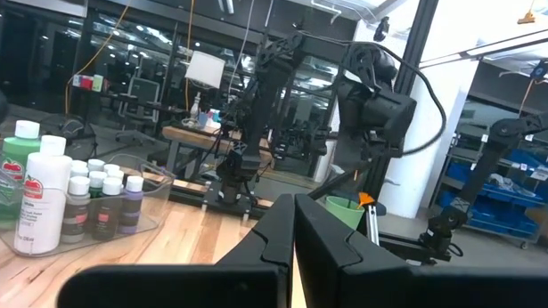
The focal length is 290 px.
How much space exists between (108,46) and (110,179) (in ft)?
13.411

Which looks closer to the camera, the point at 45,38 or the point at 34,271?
the point at 34,271

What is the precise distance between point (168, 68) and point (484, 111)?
178.73 inches

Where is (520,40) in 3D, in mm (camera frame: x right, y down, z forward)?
(2386, -1098, 2779)

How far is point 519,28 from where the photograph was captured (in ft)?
9.942

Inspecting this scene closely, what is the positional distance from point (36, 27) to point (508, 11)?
18.308 feet

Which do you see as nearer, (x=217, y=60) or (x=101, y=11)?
(x=217, y=60)

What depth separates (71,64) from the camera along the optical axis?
3.743 metres

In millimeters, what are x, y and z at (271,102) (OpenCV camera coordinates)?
(-6, -122, 688)

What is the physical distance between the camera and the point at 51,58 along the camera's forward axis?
3705mm

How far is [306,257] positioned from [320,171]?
415.6cm

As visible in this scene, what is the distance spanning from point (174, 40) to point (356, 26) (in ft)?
8.282

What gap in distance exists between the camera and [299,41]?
1.978 ft

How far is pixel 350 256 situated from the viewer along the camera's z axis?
62mm

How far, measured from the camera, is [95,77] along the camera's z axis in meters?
3.757

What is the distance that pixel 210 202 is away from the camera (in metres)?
0.724

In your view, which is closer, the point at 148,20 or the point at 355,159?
the point at 355,159

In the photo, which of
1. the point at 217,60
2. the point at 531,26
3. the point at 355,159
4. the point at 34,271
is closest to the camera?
the point at 34,271

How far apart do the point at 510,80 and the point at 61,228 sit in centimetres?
541.8

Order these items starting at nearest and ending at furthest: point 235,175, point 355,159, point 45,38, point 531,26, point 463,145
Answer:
1. point 355,159
2. point 235,175
3. point 531,26
4. point 45,38
5. point 463,145

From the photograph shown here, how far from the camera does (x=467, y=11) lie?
3305mm

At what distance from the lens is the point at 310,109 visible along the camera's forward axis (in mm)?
3934

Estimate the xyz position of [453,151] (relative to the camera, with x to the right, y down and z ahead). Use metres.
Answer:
(2.675, -0.033, 4.273)
